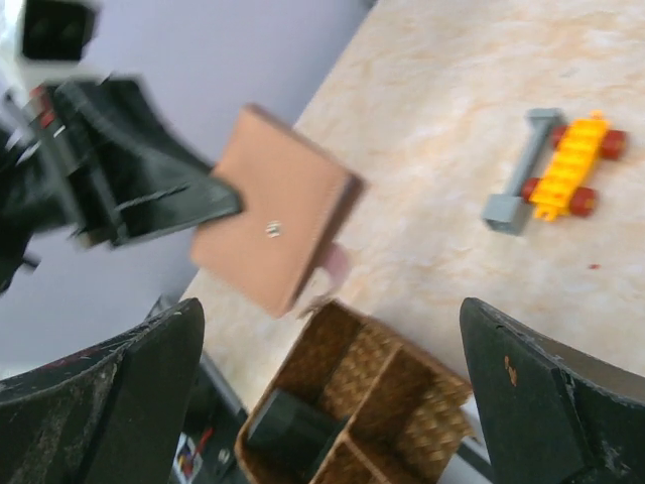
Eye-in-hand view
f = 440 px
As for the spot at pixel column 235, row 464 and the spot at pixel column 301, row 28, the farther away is the spot at pixel column 301, row 28.
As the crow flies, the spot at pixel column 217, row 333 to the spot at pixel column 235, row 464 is 210 mm.
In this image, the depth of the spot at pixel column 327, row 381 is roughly 498 mm.
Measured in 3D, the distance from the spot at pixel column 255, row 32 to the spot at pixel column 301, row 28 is 97 mm.
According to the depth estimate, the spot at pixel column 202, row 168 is 255 mm from the camera.
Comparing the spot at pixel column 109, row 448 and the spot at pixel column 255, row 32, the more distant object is the spot at pixel column 255, row 32.
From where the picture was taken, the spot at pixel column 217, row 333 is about 689 mm away.
